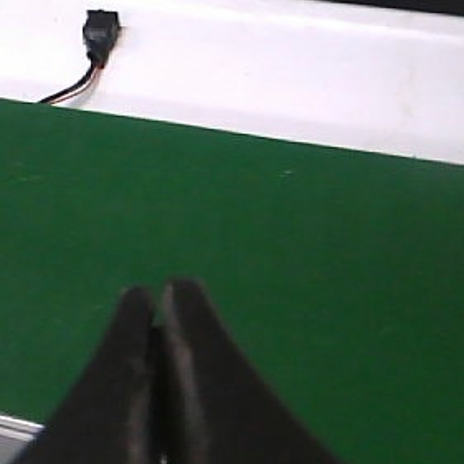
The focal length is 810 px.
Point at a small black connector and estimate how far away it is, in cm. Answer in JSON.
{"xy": [101, 28], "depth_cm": 50.3}
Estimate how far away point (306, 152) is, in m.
0.36
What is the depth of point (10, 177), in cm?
36.7
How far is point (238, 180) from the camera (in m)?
0.35
